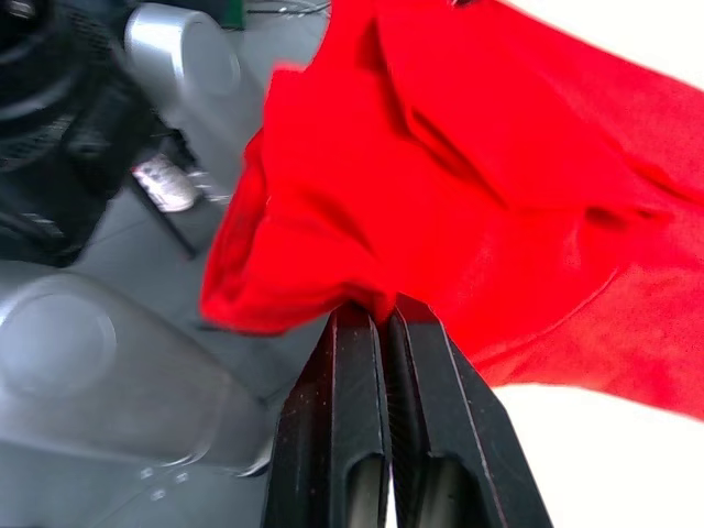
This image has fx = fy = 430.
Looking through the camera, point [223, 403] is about 37.1 centimeters away.
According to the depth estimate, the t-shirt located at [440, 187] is 12.5 centimeters from the camera.
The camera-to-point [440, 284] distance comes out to 11.1 centimeters.
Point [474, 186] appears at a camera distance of 12.8 centimeters.
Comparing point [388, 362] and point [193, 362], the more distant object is point [193, 362].
